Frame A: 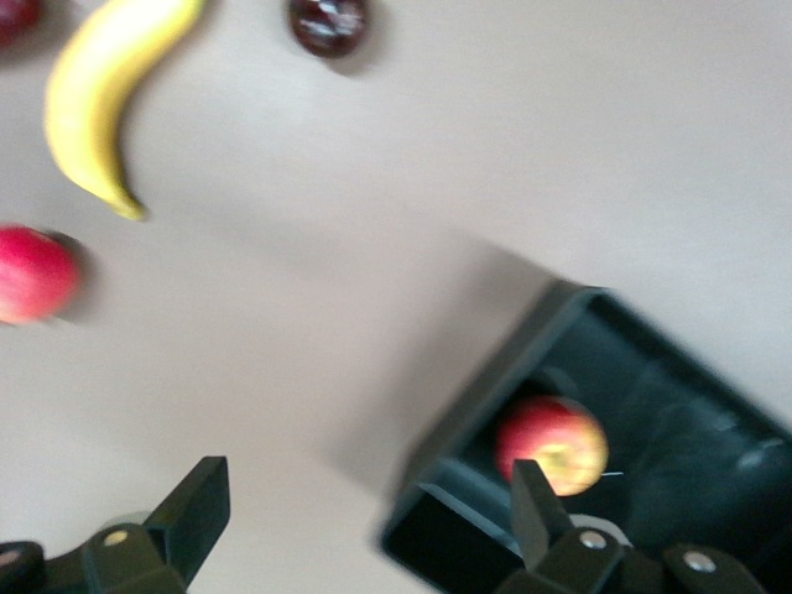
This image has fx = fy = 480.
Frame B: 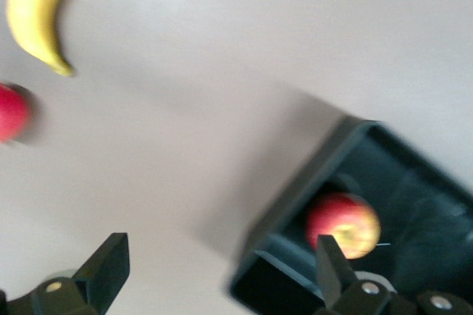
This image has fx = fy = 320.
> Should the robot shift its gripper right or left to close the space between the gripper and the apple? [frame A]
left
